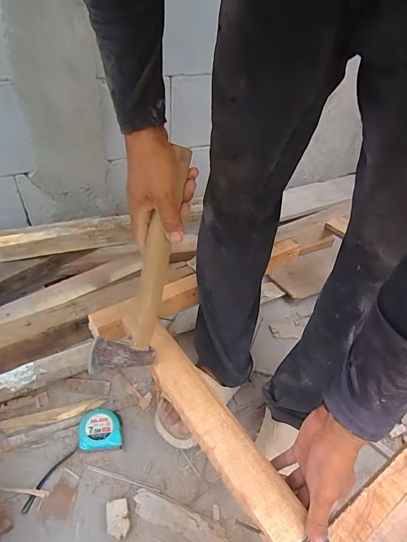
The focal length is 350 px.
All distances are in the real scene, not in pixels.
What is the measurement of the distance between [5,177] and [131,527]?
0.844 meters

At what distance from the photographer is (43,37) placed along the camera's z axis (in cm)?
80.9

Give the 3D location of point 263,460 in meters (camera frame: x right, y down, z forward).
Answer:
(0.078, 0.247, 0.423)

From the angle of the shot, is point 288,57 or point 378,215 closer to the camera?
point 378,215

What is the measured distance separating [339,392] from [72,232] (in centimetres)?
69.4

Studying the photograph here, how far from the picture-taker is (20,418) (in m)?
0.667

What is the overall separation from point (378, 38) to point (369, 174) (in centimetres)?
13.5

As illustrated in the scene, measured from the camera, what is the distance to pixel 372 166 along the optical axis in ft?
1.407

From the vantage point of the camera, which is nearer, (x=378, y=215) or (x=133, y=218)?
(x=378, y=215)

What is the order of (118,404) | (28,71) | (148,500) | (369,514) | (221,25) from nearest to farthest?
(369,514), (221,25), (148,500), (118,404), (28,71)

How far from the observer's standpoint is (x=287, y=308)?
1004mm

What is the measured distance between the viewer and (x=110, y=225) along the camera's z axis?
873 mm

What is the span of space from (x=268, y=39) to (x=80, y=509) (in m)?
0.744

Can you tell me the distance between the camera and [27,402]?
0.690 metres

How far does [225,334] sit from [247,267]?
140mm

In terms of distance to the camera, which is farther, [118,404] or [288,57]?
[118,404]

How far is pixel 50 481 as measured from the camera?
58.2cm

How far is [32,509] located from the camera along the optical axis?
0.547 metres

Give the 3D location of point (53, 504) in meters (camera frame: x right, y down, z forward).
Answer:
(-0.261, 0.405, 0.555)

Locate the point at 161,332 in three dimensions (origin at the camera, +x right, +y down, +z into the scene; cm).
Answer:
(-7.0, 10.6, 57.6)

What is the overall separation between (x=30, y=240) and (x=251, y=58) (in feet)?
2.021

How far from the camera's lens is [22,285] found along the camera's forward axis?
0.848 metres

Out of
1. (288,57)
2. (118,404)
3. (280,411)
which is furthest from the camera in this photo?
(118,404)
